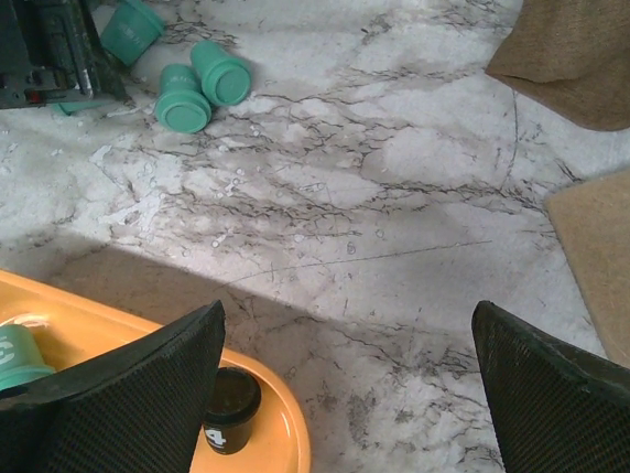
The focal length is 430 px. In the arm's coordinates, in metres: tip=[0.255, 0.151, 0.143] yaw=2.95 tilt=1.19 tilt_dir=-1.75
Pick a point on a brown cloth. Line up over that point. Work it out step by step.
Brown cloth: pixel (578, 54)
Going straight down, the gripper lands at: (352, 356)
Gap right in the image ≈ 0.133 m
Gap up in the image ≈ 0.160 m
Image right, in the arm's axes = (cos(yaw), sin(yaw)) = (cos(2.95), sin(2.95)) = (-0.982, 0.190)
Image up, in the arm's axes = (-sin(yaw), cos(yaw)) = (-0.190, -0.982)
Move = gap right × image right + gap up × image up = 0.133 × (-0.982, 0.190) + 0.160 × (-0.190, -0.982) = (-0.161, -0.132) m
Target = tip + move = (0.255, 0.151) + (-0.161, -0.132) = (0.094, 0.019) m
Distance to move = √((-0.161)² + (-0.132)²) = 0.208 m
Lined up to begin with (within 0.02 m)? 0.208 ≥ 0.02, so no
